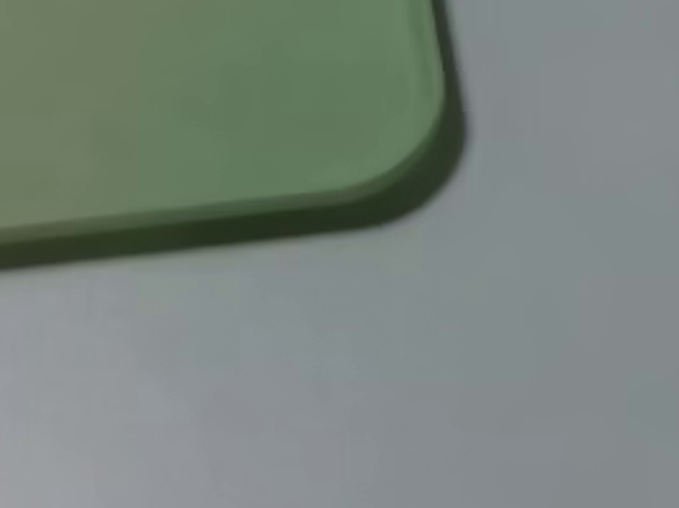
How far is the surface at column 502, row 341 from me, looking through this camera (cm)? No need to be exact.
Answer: roughly 37 cm
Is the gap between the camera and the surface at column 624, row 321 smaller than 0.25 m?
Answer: no
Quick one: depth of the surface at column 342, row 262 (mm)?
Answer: roughly 384 mm
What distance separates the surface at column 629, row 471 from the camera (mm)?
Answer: roughly 352 mm
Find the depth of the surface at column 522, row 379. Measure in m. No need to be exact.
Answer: roughly 0.37 m
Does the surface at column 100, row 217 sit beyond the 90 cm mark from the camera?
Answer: no
